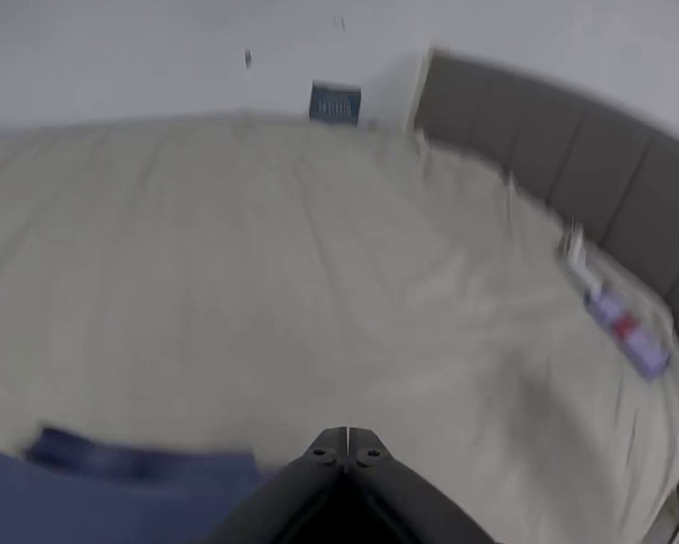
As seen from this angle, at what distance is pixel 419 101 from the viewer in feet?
3.55

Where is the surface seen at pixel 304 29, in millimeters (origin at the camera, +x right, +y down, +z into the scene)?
(-115, -758, 921)

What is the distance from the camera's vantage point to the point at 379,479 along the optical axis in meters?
0.08

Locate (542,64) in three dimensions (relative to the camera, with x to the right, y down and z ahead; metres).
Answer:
(0.918, -0.958, 1.233)

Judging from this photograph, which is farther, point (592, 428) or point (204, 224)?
point (204, 224)

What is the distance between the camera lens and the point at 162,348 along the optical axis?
10.18 inches

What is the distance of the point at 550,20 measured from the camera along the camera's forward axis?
43.33 inches

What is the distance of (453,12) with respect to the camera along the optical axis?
100.6 cm

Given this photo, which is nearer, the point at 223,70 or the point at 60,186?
the point at 60,186

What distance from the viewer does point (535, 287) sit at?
0.46 metres

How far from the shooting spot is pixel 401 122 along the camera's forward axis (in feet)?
4.02

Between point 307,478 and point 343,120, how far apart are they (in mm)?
1223

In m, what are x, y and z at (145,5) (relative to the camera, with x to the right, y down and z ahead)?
(-0.561, -0.766, 0.709)

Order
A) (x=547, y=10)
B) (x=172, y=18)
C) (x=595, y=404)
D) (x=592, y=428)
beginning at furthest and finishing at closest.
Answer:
1. (x=547, y=10)
2. (x=172, y=18)
3. (x=595, y=404)
4. (x=592, y=428)

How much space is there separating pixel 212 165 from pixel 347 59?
73.5 centimetres

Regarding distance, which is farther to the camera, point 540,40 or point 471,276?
point 540,40

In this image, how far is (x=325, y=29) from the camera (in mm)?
938

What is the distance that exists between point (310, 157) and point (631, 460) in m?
0.72

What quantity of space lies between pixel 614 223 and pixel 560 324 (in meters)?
0.28

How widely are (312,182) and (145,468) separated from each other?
0.49 m

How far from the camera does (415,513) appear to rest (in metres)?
0.06

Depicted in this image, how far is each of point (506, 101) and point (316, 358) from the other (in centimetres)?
79.8

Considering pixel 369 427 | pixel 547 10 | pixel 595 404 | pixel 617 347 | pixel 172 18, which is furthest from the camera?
pixel 547 10
